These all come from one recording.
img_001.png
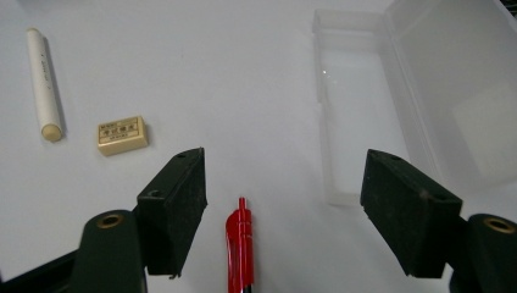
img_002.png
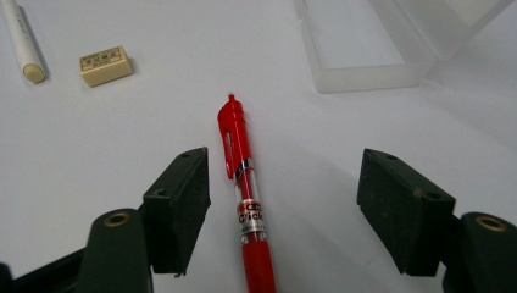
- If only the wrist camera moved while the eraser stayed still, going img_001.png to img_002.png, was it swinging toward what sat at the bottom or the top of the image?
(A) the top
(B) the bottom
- B
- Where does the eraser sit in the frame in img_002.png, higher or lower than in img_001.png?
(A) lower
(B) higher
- B
